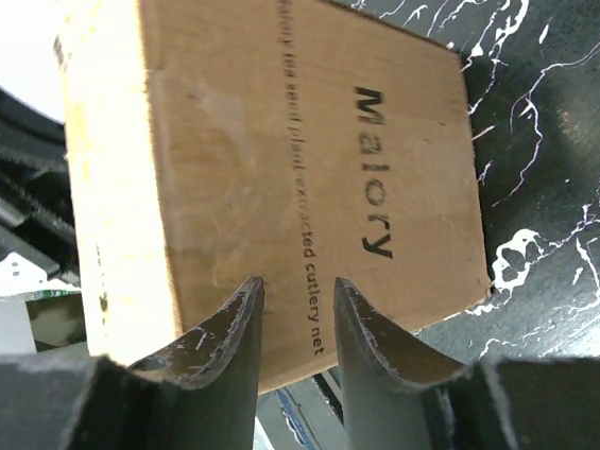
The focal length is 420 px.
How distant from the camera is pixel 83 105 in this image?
0.535ft

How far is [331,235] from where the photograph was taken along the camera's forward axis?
178 millimetres

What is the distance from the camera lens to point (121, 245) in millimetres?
150

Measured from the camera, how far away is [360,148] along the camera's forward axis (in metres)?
0.198

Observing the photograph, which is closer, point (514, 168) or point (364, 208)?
point (364, 208)

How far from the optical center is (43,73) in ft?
1.941

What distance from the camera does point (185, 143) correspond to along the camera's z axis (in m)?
0.140

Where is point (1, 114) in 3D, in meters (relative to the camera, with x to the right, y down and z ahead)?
(-0.152, -0.057, 0.213)

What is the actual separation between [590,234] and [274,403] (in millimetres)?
351

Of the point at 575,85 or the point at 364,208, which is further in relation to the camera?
the point at 575,85

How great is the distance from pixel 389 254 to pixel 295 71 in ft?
0.309

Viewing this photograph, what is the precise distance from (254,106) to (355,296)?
0.084 metres

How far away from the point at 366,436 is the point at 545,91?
9.48 inches

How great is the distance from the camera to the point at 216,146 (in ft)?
0.482

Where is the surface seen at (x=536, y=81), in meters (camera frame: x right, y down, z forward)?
(0.140, -0.085, 0.243)

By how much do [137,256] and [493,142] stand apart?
0.226 metres

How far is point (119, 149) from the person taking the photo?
14.5 centimetres

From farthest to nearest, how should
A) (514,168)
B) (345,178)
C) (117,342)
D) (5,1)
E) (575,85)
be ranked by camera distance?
1. (5,1)
2. (514,168)
3. (575,85)
4. (345,178)
5. (117,342)

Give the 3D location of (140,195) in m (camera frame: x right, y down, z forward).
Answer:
(-0.053, -0.010, 0.138)

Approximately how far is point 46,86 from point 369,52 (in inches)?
22.76

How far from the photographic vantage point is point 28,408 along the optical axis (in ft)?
0.105

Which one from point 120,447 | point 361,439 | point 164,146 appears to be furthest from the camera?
point 164,146
